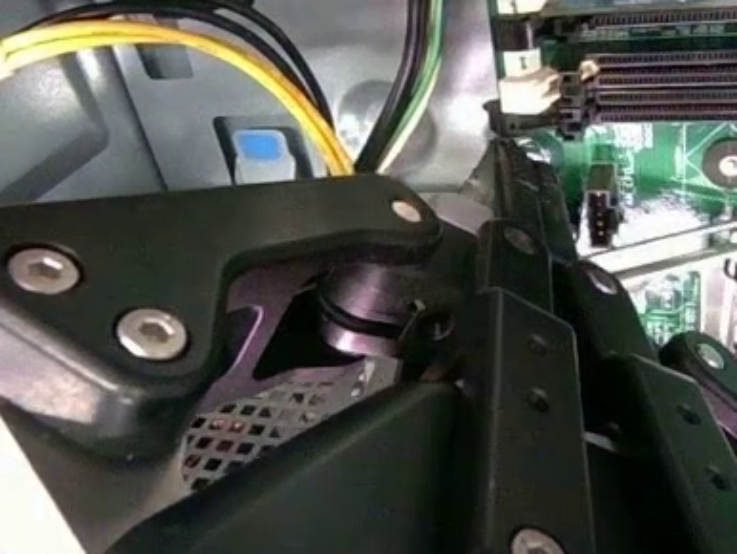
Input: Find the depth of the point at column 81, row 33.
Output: about 4.6 in
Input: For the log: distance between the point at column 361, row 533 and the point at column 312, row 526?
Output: about 0.2 in
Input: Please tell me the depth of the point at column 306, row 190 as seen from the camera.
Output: about 4.2 in
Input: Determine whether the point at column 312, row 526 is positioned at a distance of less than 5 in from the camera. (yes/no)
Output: yes
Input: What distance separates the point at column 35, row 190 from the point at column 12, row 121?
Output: about 0.7 in
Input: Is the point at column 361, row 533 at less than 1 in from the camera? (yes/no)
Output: no
